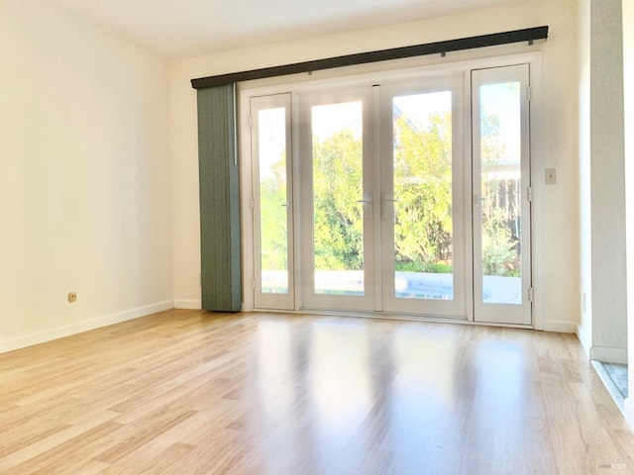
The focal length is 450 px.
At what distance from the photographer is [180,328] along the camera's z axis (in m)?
3.81

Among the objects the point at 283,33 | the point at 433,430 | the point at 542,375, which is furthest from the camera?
the point at 283,33

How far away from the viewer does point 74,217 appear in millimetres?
3689

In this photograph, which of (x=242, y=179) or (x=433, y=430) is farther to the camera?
(x=242, y=179)

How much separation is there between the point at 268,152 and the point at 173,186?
1133 millimetres

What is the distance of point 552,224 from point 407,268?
119cm

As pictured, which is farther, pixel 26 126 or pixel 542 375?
pixel 26 126

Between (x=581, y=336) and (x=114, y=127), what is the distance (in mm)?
4163

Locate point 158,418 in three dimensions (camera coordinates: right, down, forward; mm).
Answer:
(-694, 789, 1973)

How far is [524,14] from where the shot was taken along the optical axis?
3545 millimetres

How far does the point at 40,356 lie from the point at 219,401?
5.26ft

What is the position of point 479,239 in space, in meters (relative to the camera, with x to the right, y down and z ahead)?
(1.34, 0.02, 3.71)

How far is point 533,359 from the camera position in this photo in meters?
2.77

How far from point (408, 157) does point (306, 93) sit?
1.18 m

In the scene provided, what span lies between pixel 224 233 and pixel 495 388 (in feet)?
9.59

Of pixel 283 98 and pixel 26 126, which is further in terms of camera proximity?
pixel 283 98

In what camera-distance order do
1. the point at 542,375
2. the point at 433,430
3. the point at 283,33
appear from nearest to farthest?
the point at 433,430
the point at 542,375
the point at 283,33

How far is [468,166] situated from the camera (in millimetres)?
3736

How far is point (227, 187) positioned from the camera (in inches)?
174

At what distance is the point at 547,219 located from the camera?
350 cm

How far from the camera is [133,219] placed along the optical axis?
4320mm

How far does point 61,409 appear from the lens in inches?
82.5

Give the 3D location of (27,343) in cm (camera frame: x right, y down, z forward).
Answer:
(-209, 77, 326)
